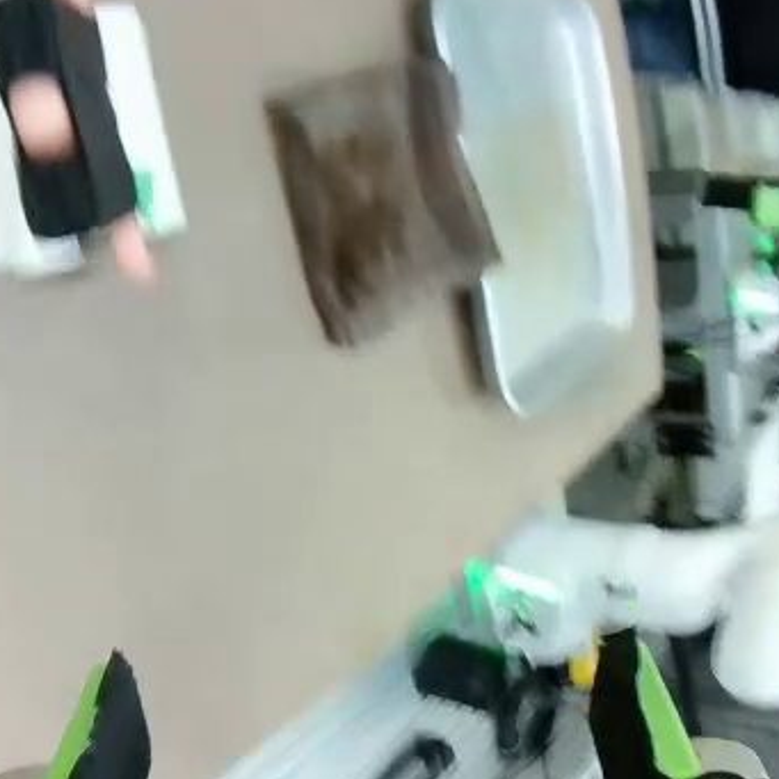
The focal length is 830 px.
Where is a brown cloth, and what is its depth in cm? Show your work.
Location: (394, 231)
Edges: (352, 75), (412, 305)
Apparent size = √((412 − 352)² + (305 − 75)²) = 238 px
Physical size ≈ 15.9 cm
Distance from the camera = focal length × physical size ÷ apparent size = 830 × 15.9 ÷ 238 = 55.4 cm
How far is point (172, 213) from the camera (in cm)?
36.6
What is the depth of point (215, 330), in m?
0.455
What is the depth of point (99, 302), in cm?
40.0
